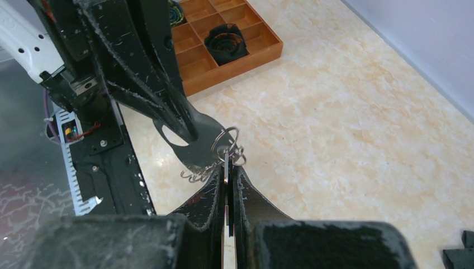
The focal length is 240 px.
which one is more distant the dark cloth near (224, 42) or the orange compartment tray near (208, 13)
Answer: orange compartment tray
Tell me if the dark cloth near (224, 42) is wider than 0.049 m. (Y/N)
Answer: Y.
